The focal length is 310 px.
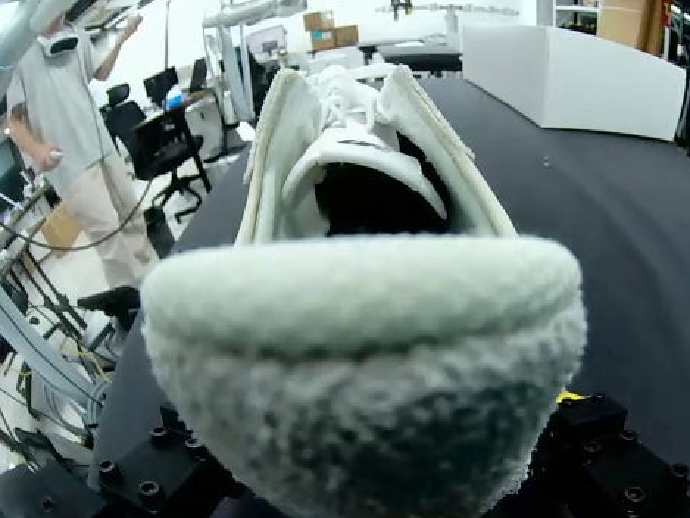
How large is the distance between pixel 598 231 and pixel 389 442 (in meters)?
0.218

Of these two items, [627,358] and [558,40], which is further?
[558,40]

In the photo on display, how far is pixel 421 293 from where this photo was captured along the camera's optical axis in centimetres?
3.7

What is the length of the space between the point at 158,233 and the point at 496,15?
4.189 m

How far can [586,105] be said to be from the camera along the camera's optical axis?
28.3cm

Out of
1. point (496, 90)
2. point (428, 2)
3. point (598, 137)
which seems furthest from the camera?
point (428, 2)

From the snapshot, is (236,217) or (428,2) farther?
(428,2)

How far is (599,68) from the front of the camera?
24.2 cm

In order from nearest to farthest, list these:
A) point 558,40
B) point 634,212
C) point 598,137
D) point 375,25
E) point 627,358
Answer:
point 627,358 < point 634,212 < point 558,40 < point 598,137 < point 375,25

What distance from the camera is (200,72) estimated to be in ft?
5.648

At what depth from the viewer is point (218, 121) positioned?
7.141 feet

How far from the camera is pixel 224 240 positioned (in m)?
0.236

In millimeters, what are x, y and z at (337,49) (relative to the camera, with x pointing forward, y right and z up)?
(3418, -206, 2731)

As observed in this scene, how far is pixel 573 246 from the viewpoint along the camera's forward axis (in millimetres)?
160

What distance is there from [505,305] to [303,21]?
4.445 m

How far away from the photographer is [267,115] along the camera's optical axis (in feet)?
0.305

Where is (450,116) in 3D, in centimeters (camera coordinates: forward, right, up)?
(37.7, 13.8, 19.7)

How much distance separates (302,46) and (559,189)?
4.394m

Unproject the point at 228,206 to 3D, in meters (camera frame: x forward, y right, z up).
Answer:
(0.280, -0.112, 0.049)

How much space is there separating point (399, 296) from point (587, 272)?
17.2cm

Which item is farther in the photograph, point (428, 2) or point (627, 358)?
point (428, 2)

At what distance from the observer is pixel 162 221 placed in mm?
1597

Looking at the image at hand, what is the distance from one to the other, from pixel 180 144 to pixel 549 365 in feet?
8.087
